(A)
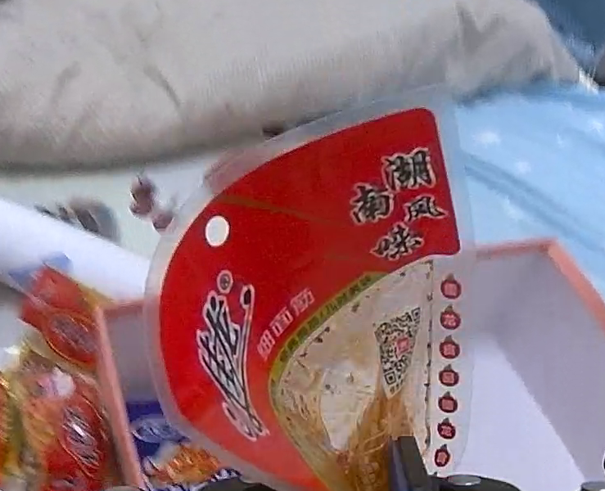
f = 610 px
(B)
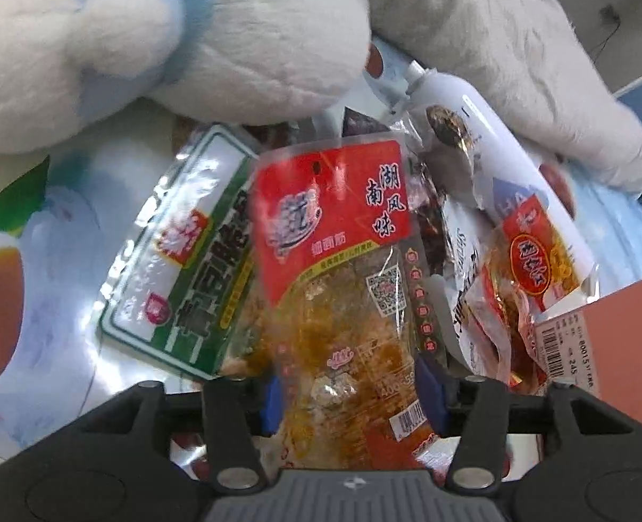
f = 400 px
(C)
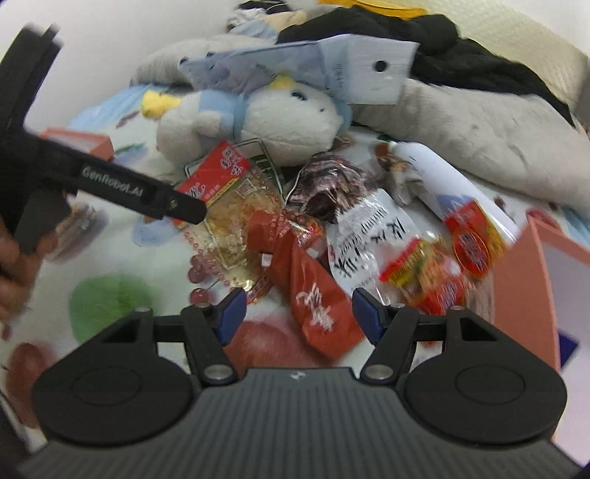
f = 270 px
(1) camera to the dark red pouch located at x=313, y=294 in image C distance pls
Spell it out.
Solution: twenty centimetres
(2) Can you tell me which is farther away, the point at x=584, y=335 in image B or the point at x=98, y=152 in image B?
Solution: the point at x=584, y=335 in image B
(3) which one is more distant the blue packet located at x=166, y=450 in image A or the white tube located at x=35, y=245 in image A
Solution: the white tube
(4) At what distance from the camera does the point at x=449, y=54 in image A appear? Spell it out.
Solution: sixty-nine centimetres
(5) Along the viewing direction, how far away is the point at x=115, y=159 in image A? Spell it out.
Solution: fifty-two centimetres
